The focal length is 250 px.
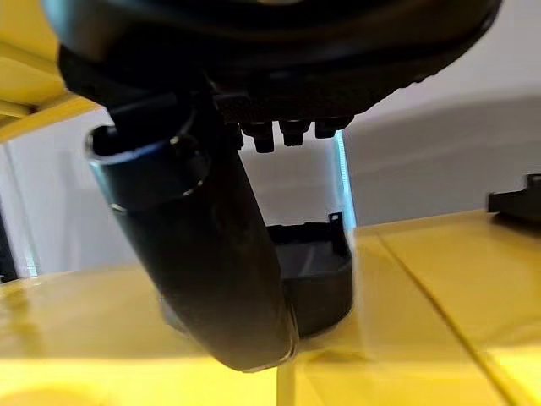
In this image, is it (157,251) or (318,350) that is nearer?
(157,251)

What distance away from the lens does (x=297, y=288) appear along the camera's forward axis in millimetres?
112

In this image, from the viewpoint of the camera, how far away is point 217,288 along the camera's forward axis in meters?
0.070

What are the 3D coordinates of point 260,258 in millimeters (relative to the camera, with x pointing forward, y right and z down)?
(72, -3, 13)

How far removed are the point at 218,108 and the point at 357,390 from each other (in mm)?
122

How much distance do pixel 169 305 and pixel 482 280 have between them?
191 mm

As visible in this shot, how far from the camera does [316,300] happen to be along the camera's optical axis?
0.113m

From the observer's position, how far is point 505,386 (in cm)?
9.4

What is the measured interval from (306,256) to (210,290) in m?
0.116

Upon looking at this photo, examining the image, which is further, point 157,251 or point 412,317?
point 412,317

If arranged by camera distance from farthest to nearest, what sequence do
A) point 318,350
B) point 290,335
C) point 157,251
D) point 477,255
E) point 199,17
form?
point 477,255 → point 318,350 → point 290,335 → point 157,251 → point 199,17

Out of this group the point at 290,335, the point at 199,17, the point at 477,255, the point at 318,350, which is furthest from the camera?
the point at 477,255

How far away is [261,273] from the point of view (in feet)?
0.242

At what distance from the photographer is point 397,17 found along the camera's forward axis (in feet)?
0.137

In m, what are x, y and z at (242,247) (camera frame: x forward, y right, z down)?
(0.067, -0.007, 0.009)

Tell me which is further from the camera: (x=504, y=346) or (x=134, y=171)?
(x=504, y=346)

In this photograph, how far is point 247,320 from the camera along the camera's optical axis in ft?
0.258

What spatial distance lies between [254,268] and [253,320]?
20 millimetres

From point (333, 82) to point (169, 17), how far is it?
0.104 ft

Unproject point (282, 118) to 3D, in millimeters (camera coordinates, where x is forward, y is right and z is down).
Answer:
(70, 4, -25)

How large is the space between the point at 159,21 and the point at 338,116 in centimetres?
4.6

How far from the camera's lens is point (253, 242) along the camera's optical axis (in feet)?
0.225

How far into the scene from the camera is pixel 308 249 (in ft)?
0.605
